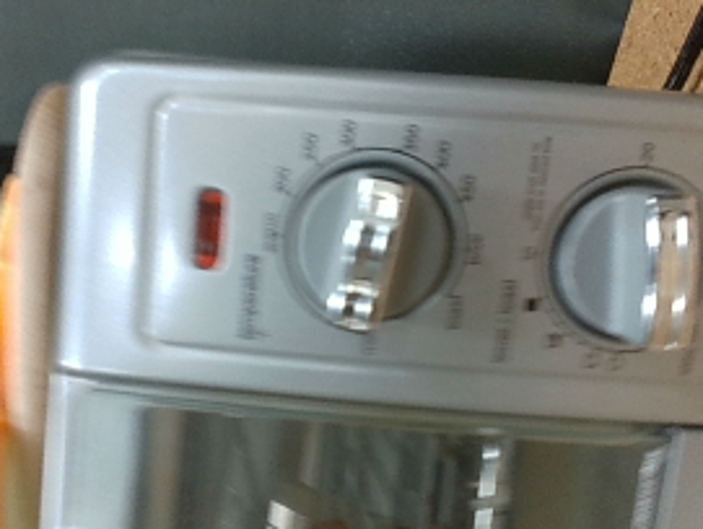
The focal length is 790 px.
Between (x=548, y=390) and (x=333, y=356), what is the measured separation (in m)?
0.052

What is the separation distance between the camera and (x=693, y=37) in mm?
342

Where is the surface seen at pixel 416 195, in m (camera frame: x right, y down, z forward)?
(0.014, -0.015, 0.176)

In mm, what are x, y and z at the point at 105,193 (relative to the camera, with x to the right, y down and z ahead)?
(-59, -17, 190)

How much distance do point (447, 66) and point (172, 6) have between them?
149mm

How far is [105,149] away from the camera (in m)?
0.189

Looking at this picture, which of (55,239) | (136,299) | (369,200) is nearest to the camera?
(369,200)

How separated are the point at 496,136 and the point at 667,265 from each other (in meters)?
0.047

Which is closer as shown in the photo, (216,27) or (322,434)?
(322,434)

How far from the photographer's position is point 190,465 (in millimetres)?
201

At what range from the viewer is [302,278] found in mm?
183

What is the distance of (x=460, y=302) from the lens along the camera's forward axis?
186 mm

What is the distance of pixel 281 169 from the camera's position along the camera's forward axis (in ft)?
0.602

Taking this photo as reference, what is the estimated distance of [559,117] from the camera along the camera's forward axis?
0.597 feet

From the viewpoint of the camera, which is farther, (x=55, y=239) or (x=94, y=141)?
(x=55, y=239)

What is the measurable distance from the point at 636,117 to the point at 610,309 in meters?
0.044

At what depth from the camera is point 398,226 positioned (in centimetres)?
16.7

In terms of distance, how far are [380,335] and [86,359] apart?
0.237 ft

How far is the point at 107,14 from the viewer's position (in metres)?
0.412

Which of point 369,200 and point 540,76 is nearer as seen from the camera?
point 369,200

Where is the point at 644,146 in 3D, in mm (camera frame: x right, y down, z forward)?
(67, -27, 184)

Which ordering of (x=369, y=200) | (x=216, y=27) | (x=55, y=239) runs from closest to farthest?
(x=369, y=200) < (x=55, y=239) < (x=216, y=27)

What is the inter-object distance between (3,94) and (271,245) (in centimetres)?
29.7
